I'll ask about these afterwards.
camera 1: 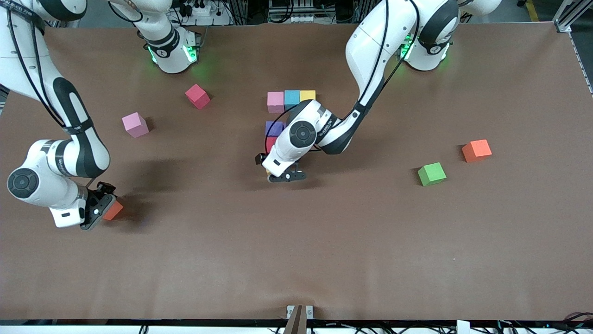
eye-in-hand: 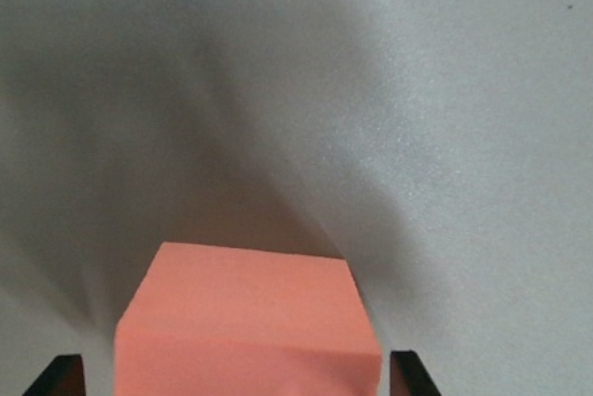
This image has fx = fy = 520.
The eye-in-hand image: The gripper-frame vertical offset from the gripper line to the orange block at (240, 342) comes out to 2.7 centimeters up.
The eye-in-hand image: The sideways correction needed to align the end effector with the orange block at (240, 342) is 0.3 centimeters right.
